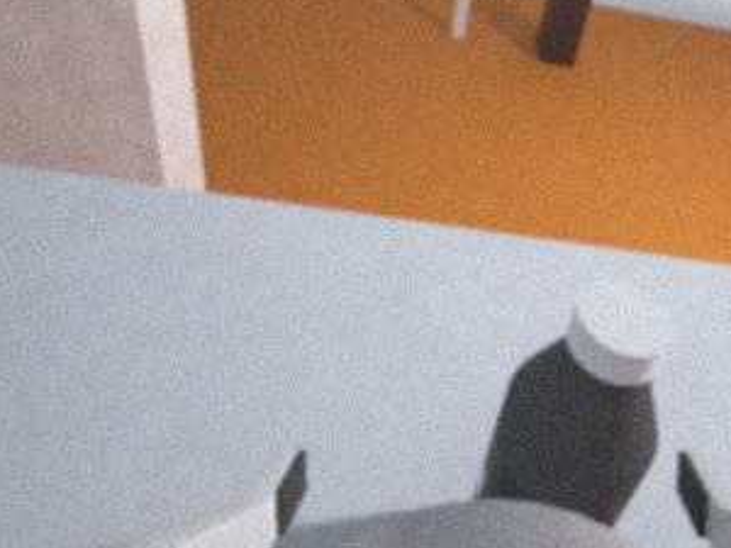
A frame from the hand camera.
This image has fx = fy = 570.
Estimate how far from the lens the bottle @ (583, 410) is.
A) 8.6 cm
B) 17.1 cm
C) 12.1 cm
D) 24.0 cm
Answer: B) 17.1 cm
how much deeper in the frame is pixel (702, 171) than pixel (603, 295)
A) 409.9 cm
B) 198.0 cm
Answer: B) 198.0 cm
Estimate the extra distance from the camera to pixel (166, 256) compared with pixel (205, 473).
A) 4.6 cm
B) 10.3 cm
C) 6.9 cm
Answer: B) 10.3 cm
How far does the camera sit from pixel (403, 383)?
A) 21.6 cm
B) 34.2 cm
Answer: B) 34.2 cm
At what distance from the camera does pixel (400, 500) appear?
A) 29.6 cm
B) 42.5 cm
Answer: A) 29.6 cm
